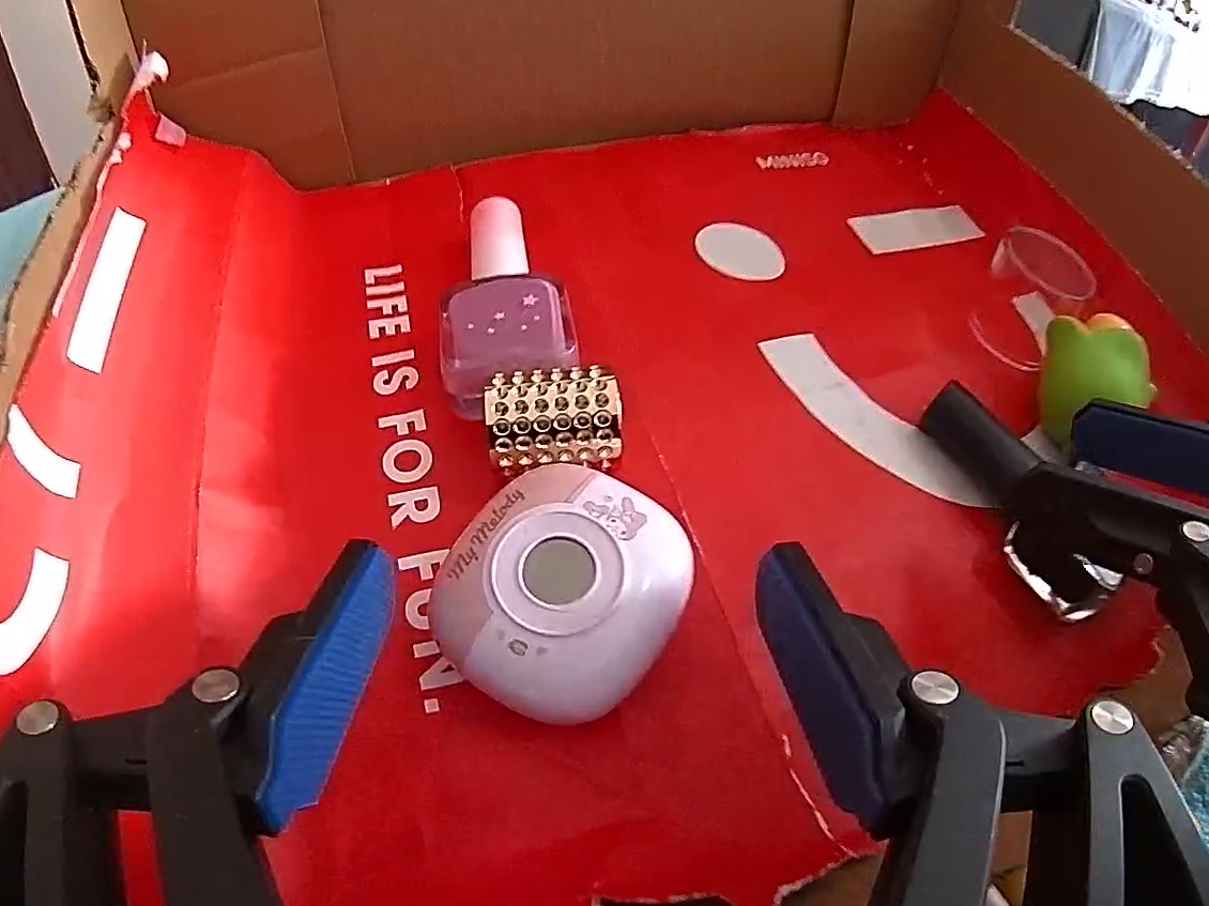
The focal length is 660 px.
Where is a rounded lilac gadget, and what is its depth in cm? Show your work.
Location: (562, 590)
Opposite edges: (465, 530), (658, 654)
Size in pixels = √((658 - 465)² + (654 - 530)²) = 229 px
Real size ≈ 4.5 cm
Depth = focal length · real size / size in pixels = 660 · 4.5 / 229 = 13.0 cm
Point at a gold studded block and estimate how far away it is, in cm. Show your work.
Location: (567, 412)
Opposite edges: (485, 423), (622, 415)
Size in pixels = √((622 - 485)² + (423 - 415)²) = 137 px
Real size ≈ 3.1 cm
Depth = focal length · real size / size in pixels = 660 · 3.1 / 137 = 14.9 cm
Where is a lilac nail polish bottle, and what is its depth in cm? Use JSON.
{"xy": [508, 321], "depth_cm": 16.7}
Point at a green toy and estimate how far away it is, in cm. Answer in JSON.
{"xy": [1097, 359], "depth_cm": 15.1}
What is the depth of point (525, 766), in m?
0.117
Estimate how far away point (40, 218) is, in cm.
24.9
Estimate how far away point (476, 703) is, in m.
0.126
